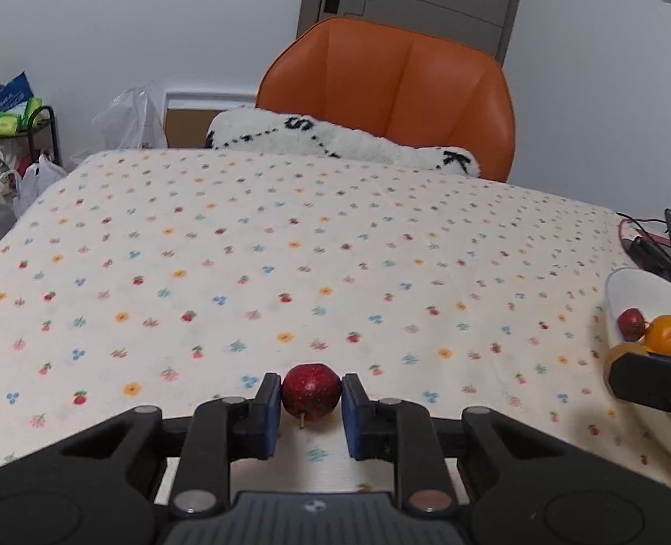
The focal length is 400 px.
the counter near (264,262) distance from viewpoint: 9.9 inches
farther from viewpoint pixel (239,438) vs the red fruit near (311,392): the red fruit near (311,392)
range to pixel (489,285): 10.9 inches
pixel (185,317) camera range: 7.9 inches
